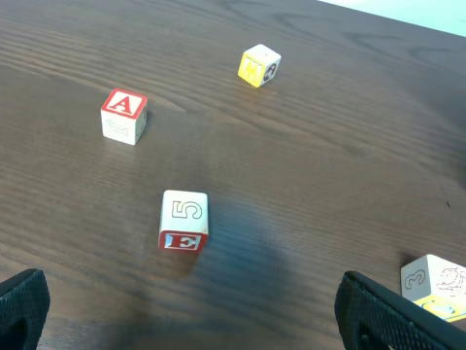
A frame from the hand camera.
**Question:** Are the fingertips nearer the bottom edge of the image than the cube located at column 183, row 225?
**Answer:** yes

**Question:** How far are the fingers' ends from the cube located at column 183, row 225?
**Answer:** about 10.3 centimetres

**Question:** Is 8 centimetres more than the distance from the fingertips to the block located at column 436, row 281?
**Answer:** no

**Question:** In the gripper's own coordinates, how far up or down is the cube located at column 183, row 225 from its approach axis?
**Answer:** down 4.3 centimetres

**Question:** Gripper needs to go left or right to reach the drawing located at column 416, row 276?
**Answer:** right

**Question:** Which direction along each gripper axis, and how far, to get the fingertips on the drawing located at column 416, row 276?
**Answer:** right 15.9 centimetres / down 8.7 centimetres / forward 9.4 centimetres

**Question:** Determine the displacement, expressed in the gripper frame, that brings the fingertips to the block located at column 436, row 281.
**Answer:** right 16.2 centimetres / down 7.9 centimetres / forward 8.2 centimetres

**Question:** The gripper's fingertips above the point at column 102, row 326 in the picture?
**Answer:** yes

